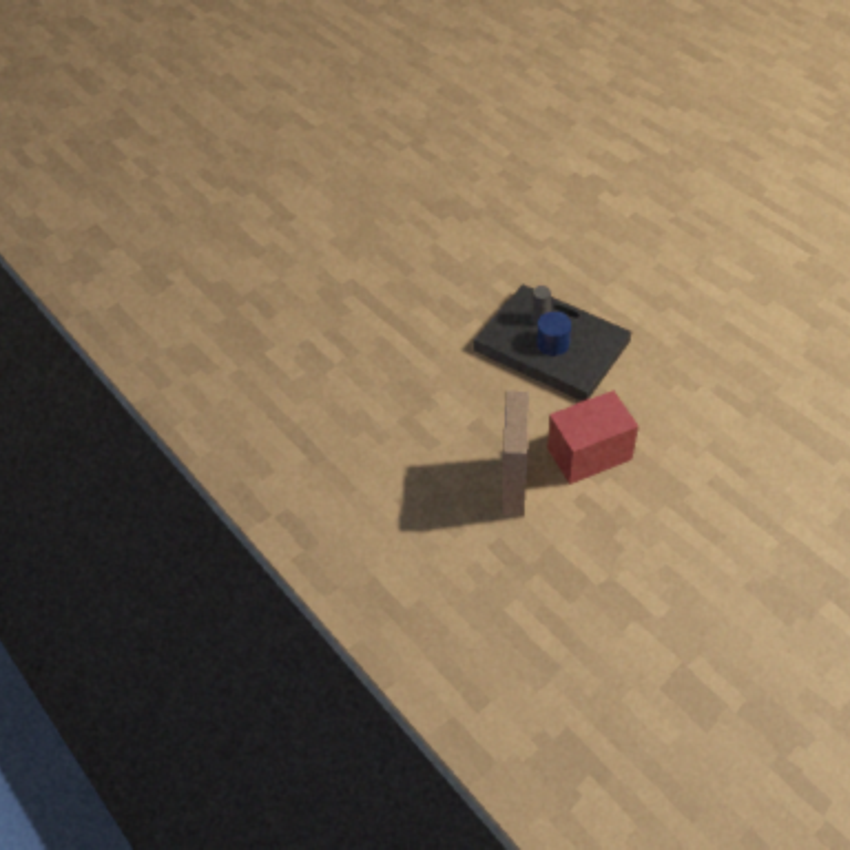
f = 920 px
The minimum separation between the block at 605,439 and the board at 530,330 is 27 mm.
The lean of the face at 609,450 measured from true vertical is 1°.
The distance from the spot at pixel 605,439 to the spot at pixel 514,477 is 80 mm.
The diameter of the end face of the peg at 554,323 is 28 mm.
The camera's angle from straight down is 37°.
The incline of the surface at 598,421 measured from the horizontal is 0°.
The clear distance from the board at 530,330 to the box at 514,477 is 73 mm.
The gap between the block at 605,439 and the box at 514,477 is 19 mm.
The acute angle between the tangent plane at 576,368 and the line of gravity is 90°.
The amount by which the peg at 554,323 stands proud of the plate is 25 mm.
